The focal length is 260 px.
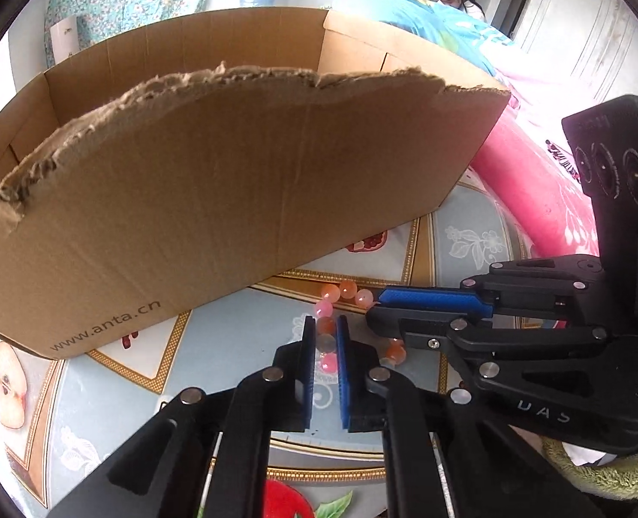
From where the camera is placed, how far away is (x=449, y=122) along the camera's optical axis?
0.10 metres

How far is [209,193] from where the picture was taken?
0.236 ft

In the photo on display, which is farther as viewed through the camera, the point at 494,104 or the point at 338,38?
the point at 338,38

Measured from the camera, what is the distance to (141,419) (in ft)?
0.30

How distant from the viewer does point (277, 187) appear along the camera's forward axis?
0.282ft

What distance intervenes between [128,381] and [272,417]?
0.311 ft

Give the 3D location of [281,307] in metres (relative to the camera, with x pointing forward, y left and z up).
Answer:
(0.137, 0.020, -0.026)

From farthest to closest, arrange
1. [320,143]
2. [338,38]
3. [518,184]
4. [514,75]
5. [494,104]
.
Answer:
[514,75] → [518,184] → [338,38] → [494,104] → [320,143]

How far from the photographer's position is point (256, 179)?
0.256ft

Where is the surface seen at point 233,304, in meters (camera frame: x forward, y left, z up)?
(0.133, 0.045, -0.024)

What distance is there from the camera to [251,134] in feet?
0.20

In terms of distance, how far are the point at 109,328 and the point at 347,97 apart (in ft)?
0.46

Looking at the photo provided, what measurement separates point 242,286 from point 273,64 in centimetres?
24.1

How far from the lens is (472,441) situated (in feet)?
0.15

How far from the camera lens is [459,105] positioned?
91mm

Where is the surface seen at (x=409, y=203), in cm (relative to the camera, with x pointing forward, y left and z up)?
(15.5, -5.6, 3.5)

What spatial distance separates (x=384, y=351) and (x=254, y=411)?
8.9 cm

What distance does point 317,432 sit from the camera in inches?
4.13

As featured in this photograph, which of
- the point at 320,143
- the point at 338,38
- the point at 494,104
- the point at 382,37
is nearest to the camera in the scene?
the point at 320,143

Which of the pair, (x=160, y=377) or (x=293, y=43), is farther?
(x=293, y=43)

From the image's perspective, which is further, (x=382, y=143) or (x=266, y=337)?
(x=266, y=337)

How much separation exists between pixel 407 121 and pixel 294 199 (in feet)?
0.18

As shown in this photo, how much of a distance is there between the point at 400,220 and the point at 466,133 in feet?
0.25
